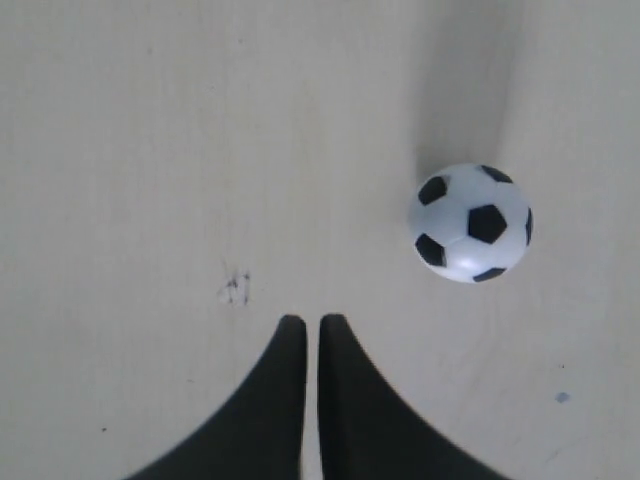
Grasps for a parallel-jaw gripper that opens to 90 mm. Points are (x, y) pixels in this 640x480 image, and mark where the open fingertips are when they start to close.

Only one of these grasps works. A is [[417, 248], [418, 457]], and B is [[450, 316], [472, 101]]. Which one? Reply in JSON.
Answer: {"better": "B", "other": "finger_hits_object"}

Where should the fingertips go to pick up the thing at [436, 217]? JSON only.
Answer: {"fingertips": [[406, 289], [497, 132]]}

